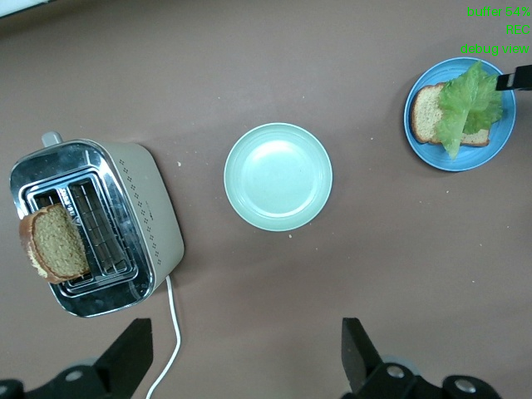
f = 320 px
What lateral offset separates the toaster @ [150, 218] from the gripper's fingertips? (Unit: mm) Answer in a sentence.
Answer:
The left/right gap between the gripper fingers and the toaster @ [150, 218] measures 172 mm left.
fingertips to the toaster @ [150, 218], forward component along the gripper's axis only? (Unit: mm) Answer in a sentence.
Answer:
Counting only the direction the gripper points, the toaster @ [150, 218] is ahead of the jaw tips by 334 mm.
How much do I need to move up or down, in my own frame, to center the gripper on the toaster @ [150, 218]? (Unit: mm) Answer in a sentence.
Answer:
In the end effector frame, the vertical misalignment between the approach axis and the toaster @ [150, 218] is 10 mm up.
